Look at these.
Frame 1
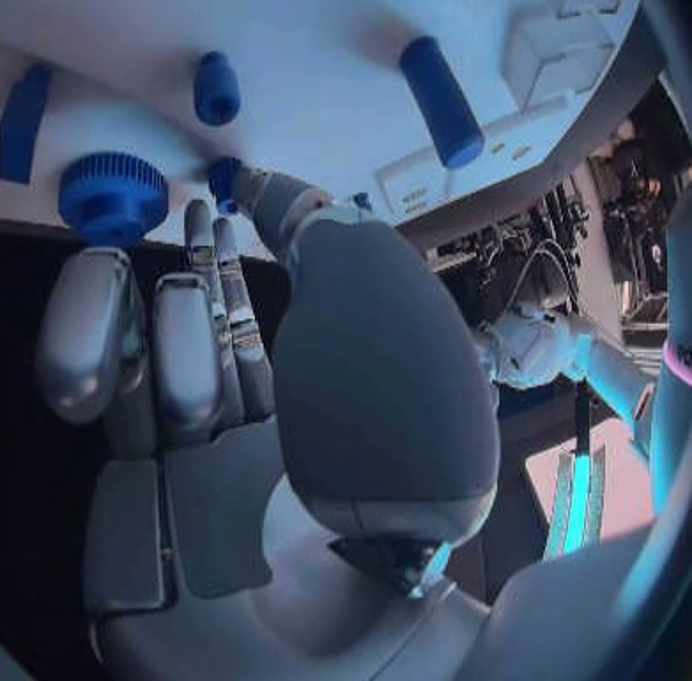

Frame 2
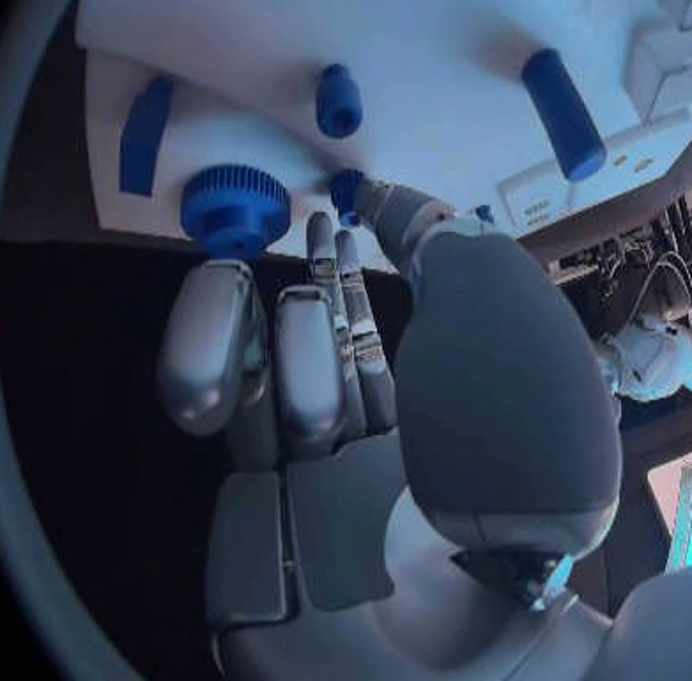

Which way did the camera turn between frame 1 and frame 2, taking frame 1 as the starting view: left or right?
Left.
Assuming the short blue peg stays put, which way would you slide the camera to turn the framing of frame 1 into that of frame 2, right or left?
Left.
